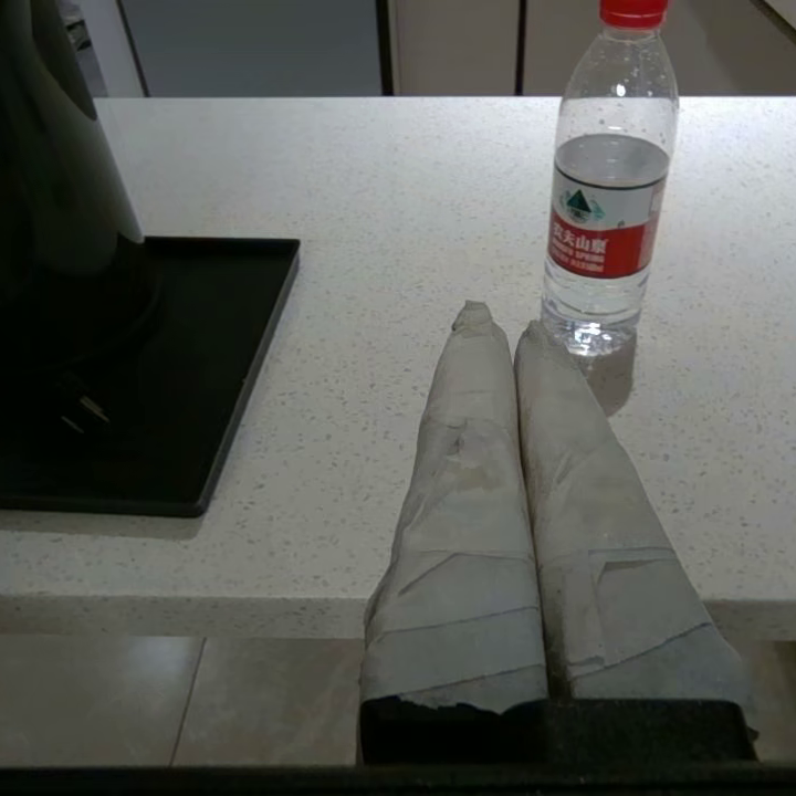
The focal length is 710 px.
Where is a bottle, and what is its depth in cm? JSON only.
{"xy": [616, 131], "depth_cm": 35.1}
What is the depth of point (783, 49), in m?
1.037
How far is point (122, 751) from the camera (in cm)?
109.8
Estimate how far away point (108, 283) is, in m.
0.418
